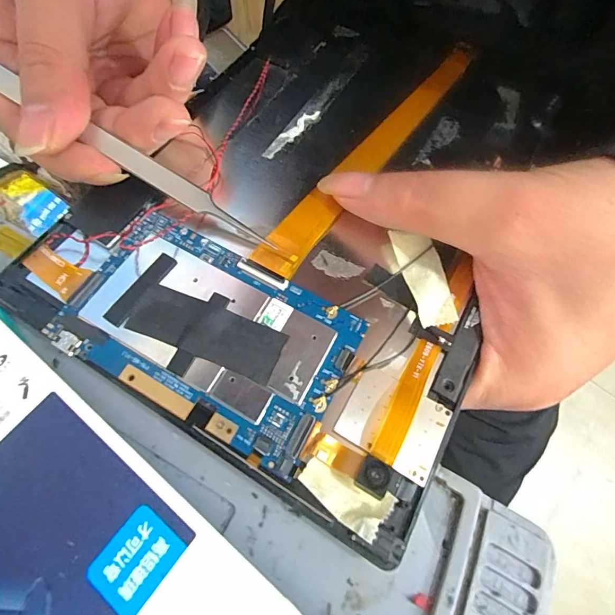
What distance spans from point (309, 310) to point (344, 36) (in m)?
0.16

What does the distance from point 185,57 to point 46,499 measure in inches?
5.78

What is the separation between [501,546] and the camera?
0.12m

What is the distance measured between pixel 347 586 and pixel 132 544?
6.2 centimetres

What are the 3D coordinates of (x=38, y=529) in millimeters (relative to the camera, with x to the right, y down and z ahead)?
(-77, 62, 107)

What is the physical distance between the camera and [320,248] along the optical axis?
14.5 cm

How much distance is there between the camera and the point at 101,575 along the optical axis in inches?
4.06

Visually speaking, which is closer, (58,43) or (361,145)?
(58,43)

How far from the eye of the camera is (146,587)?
0.10m

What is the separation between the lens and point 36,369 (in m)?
0.12

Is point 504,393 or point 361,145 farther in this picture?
point 361,145

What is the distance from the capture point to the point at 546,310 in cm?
12.1

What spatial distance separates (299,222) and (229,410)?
7.4 centimetres

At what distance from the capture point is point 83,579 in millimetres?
103

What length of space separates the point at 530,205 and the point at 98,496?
0.499 ft

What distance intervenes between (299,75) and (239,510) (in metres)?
0.19

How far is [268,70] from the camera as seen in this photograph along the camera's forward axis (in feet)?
0.60

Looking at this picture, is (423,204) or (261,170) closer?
(423,204)

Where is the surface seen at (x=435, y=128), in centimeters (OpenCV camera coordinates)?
(5.9, -8.5, 17.7)

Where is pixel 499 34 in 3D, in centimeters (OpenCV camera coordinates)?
(10.3, -14.7, 20.3)

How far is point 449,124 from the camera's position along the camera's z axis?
7.00 inches
